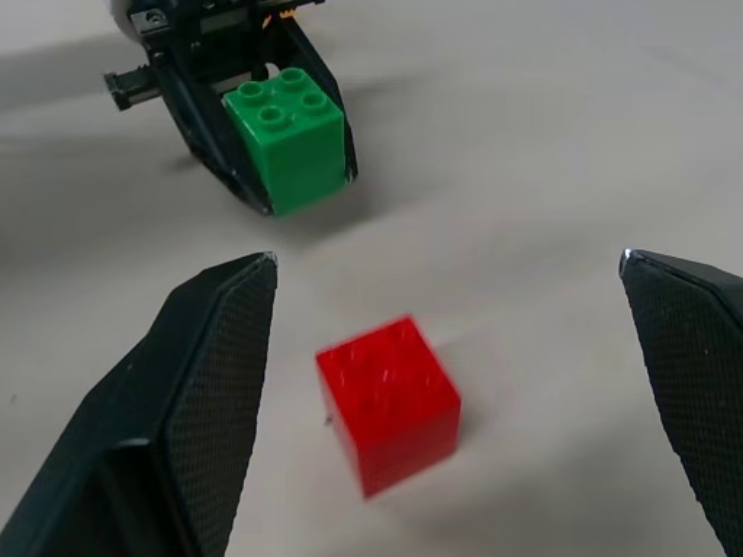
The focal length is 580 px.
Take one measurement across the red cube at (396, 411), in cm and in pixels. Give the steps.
Actual size ≈ 4.3 cm
Edges: (363, 336), (422, 468)
Apparent size = √((422 - 363)² + (468 - 336)²) = 145 px
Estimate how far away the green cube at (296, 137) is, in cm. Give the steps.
Actual size ≈ 4.6 cm
Edges: (270, 80), (324, 196)
Apparent size = √((324 - 270)² + (196 - 80)²) = 128 px
Distance from the camera = focal length × actual size / apparent size = 580 × 4.6 / 128 = 20.8 cm
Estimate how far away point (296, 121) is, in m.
0.193
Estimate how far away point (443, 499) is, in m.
0.164
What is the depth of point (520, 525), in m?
0.156
